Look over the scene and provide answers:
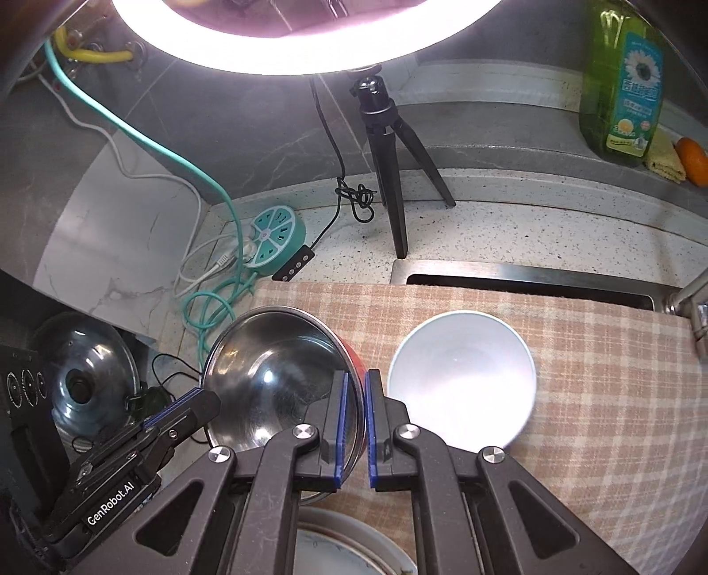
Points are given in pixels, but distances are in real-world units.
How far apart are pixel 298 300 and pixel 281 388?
174 mm

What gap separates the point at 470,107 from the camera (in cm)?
27.5

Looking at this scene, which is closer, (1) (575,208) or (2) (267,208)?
(1) (575,208)

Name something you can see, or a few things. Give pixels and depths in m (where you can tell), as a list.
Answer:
- green soap bottle (624, 84)
- pot lid (84, 371)
- empty white bowl (462, 380): 0.205 m
- steel bowl (278, 367): 0.169 m
- cloth (597, 389)
- small black tripod (389, 146): 0.213 m

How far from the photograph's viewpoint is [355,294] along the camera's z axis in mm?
300

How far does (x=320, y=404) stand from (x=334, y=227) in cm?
33.4

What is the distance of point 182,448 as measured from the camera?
36.4 cm

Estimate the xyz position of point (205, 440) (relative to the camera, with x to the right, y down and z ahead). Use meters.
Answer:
(-0.238, 0.211, 0.350)

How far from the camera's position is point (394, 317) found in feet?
0.907

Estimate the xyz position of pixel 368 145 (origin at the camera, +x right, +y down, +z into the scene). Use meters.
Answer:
(0.017, -0.208, 0.308)

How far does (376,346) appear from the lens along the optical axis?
0.892ft

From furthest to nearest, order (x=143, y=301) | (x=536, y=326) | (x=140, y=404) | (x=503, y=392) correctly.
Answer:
(x=140, y=404)
(x=143, y=301)
(x=536, y=326)
(x=503, y=392)

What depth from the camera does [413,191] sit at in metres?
0.341

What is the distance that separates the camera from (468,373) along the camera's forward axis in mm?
203

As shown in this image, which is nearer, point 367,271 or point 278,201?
point 367,271

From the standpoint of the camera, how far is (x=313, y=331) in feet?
0.513

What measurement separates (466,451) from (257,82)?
1.189 ft

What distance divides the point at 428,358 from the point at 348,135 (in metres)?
0.269
